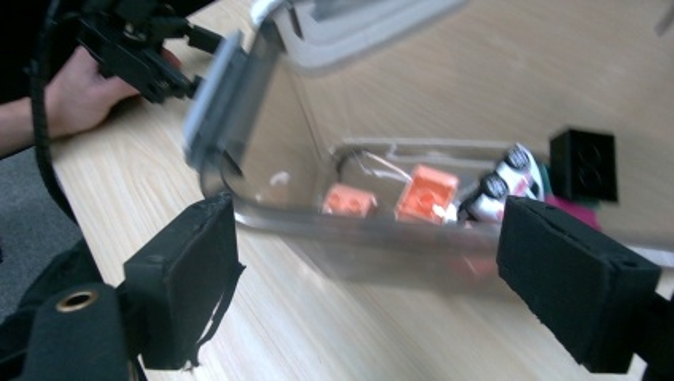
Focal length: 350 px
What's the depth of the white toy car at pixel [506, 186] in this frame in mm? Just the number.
217
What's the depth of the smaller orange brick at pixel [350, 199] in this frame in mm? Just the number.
261
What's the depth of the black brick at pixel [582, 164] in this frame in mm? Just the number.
218
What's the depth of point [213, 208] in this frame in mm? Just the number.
86
